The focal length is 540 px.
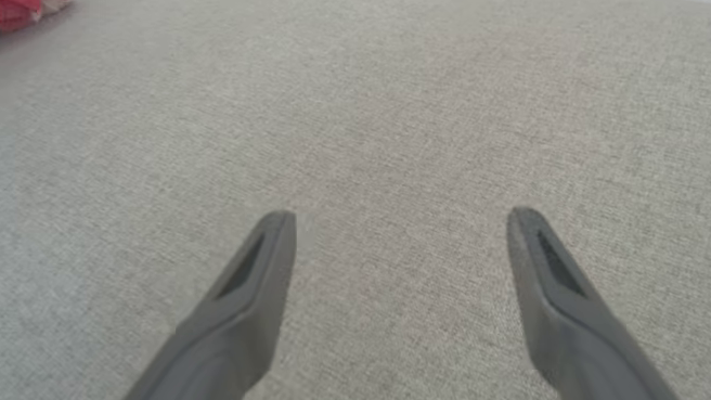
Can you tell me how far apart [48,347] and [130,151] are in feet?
0.343

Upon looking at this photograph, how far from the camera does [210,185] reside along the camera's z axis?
24.4 cm

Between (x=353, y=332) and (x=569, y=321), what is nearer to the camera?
(x=569, y=321)

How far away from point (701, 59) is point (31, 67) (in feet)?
1.352

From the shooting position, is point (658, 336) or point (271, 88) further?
point (271, 88)

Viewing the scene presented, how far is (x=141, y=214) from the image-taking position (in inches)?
9.54

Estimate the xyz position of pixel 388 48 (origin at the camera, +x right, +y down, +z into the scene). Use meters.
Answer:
(0.019, -0.085, 0.298)

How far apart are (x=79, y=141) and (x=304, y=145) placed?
12.9 centimetres

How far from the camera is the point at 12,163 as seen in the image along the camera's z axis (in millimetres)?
299

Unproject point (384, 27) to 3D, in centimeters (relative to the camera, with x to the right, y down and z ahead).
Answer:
(1.7, -10.3, 31.7)

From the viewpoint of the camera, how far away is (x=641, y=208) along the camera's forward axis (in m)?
0.180

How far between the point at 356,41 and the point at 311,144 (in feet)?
0.307

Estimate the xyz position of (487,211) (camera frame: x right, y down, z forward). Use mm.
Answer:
(50, 4, 195)

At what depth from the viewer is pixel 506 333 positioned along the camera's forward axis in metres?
0.161

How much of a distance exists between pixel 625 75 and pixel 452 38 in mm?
97

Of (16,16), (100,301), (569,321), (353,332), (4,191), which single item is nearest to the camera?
(569,321)

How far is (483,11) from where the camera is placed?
31.3 cm

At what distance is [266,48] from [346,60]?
5.8 cm

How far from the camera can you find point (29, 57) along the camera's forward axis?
0.397 metres

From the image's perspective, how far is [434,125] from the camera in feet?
0.782

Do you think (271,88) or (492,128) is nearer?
(492,128)

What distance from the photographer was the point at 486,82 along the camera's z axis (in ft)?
0.837

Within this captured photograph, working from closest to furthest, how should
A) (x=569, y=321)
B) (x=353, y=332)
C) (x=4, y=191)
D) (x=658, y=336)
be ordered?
(x=569, y=321)
(x=658, y=336)
(x=353, y=332)
(x=4, y=191)
